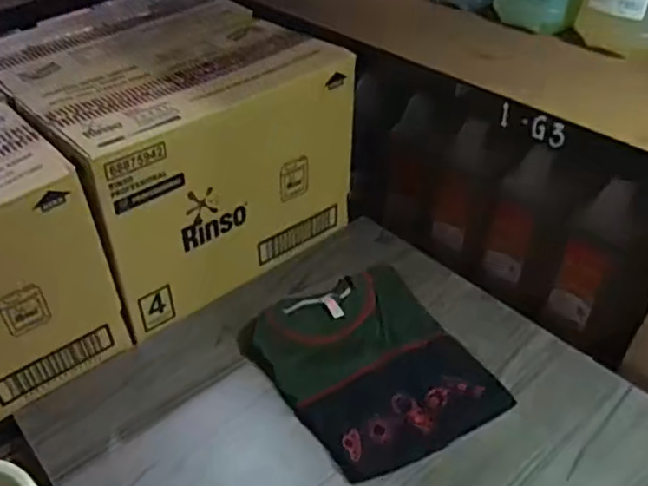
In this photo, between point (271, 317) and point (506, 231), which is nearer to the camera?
point (271, 317)

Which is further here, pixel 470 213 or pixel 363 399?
pixel 470 213

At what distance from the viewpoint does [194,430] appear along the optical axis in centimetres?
71.3

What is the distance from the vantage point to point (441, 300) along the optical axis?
879 mm

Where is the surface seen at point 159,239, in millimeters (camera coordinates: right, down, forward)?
(-206, -4, 755)

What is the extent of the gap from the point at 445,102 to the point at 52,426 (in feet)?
2.56

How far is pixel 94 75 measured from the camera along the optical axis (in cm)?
79.8

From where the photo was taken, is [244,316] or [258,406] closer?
[258,406]

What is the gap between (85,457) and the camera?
675mm

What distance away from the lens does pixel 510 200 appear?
1.06m

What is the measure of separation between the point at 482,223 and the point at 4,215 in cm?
79.9

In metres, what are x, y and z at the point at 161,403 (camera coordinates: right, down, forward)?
(-0.201, 0.200, 0.741)

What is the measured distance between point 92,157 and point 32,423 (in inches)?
13.38

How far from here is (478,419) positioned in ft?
2.38

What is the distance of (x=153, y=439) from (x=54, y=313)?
0.619ft

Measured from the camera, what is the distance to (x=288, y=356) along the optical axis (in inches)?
31.08

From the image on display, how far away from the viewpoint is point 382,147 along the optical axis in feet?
3.98

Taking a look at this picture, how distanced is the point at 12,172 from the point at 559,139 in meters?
0.58

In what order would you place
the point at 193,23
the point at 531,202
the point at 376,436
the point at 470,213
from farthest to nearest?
1. the point at 470,213
2. the point at 531,202
3. the point at 193,23
4. the point at 376,436

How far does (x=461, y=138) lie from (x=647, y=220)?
1.047 feet

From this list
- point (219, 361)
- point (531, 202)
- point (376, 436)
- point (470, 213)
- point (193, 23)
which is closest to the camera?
point (376, 436)

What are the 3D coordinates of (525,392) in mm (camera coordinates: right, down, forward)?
(236, 179, 757)

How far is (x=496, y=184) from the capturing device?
106.0 cm
